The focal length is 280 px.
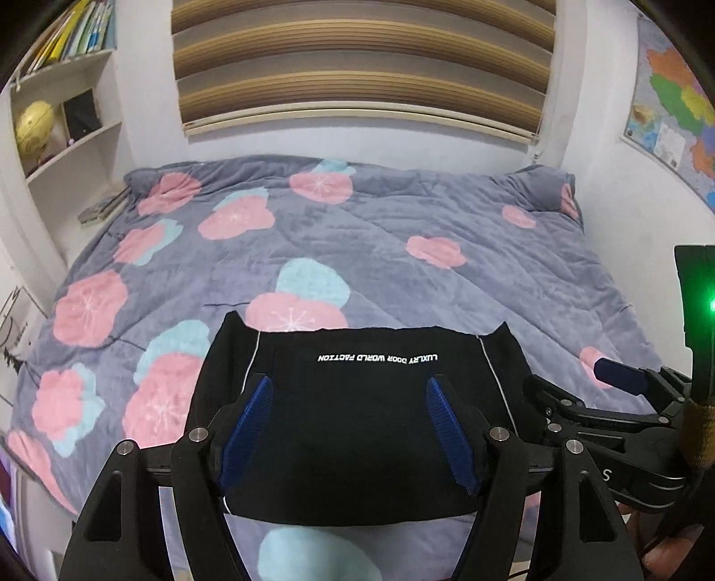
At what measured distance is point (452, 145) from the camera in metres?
0.897

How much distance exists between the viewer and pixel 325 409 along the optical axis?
0.343 metres

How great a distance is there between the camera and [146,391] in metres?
0.396

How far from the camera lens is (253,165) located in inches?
34.89

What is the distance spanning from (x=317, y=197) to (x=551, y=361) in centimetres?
79.8

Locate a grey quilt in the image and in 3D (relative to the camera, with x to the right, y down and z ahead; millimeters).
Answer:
(380,250), at (61, -130, 676)

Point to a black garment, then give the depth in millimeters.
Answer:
(353,428), 327 millimeters

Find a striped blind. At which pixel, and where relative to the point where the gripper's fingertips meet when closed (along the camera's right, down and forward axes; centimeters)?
(357, 67), offset (0.8, -81.9, 54.6)

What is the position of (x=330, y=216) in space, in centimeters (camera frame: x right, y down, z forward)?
(-7.2, -25.2, 77.9)

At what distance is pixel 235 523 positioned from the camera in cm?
26.8

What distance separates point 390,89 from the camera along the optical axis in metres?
0.737

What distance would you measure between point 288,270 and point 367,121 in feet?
2.124

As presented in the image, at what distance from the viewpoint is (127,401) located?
0.375m

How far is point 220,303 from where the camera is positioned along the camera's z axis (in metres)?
0.552

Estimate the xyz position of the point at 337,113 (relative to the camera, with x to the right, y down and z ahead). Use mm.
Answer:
(-61, -658, 800)

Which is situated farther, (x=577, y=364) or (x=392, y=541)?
(x=577, y=364)

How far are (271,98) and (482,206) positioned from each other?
82.5cm

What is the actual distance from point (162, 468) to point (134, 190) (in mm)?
1307

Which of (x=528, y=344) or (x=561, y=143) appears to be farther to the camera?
(x=561, y=143)

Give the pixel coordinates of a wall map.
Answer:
(670, 116)

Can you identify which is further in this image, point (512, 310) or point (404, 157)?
point (404, 157)
